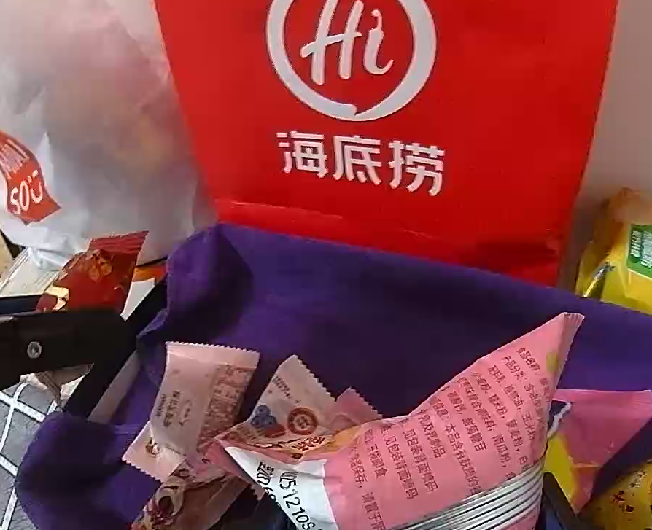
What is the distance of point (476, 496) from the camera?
7.4 cm

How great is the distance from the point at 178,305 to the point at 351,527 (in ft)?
0.658

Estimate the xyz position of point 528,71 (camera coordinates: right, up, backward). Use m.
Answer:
(0.075, 0.082, -0.157)

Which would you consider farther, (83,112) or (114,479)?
(83,112)

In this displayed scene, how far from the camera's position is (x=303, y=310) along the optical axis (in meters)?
0.267

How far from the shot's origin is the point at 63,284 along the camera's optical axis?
0.470 ft

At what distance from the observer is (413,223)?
235 mm

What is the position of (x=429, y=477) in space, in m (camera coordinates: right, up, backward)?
(0.019, -0.040, -0.076)

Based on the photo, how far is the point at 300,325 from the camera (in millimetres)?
259

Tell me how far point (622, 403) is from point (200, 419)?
183mm

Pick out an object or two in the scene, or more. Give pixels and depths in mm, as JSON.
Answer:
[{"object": "pink packet", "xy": [421, 474], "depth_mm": 77}]

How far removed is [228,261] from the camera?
0.930 ft

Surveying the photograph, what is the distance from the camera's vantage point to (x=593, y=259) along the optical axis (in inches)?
8.84

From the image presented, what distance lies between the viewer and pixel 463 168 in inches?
7.92

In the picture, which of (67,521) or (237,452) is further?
(67,521)

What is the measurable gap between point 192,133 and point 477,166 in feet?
0.567

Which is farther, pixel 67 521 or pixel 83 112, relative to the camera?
pixel 83 112

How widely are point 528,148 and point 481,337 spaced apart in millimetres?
105
